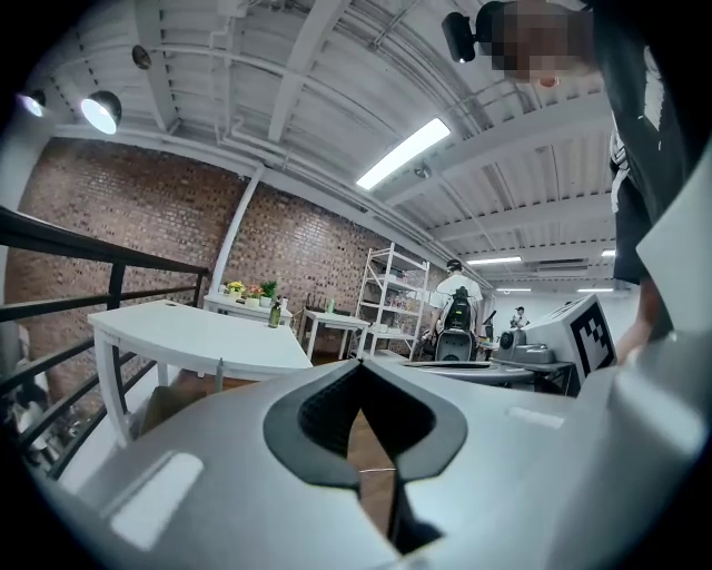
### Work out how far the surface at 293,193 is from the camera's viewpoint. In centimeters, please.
228.5cm.

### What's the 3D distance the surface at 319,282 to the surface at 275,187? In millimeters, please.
1586mm.

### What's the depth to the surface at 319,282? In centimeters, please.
252.0cm.

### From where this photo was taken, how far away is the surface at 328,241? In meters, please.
2.605m.

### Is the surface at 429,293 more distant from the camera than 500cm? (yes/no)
No.

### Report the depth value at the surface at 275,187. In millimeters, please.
2141mm.

